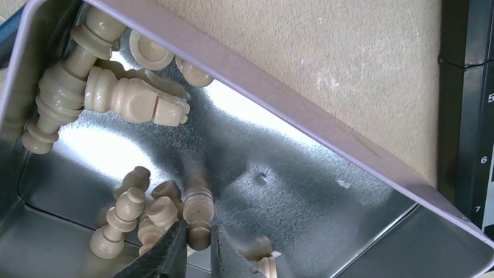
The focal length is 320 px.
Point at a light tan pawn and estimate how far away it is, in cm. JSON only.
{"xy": [106, 243], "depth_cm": 15.7}
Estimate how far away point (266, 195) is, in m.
0.167
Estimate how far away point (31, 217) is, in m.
0.157
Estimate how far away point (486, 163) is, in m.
0.146
